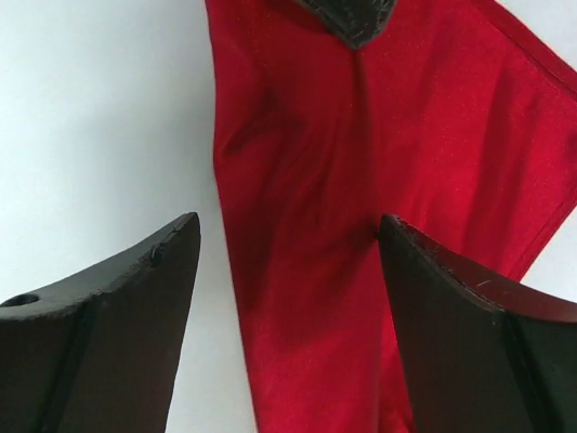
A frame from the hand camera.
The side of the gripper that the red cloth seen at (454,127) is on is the right.
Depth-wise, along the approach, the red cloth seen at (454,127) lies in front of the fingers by 5 centimetres.
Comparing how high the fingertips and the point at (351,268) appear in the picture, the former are higher.
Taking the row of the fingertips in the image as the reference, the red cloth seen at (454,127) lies above it.
